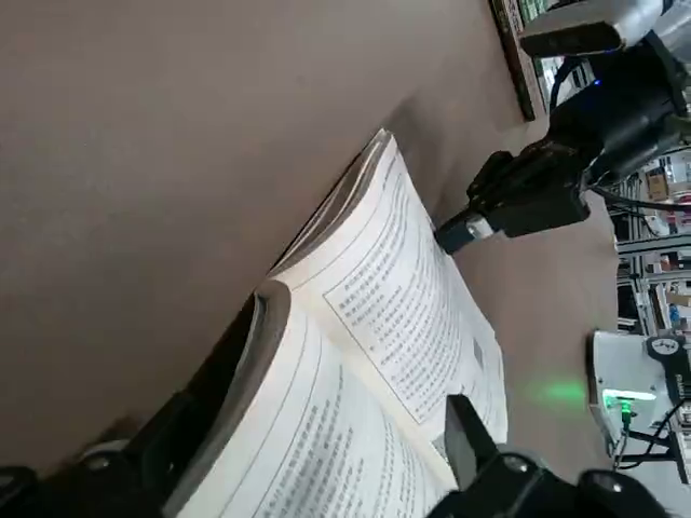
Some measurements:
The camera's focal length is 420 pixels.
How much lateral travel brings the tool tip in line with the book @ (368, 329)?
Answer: Right by 0.019 meters
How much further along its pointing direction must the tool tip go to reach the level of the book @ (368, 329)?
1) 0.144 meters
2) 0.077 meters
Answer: 2
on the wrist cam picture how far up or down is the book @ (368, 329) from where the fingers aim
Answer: Up by 0.005 meters
